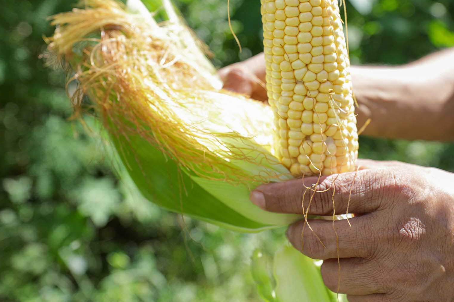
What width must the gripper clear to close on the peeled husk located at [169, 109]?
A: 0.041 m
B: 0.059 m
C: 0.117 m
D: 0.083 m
D
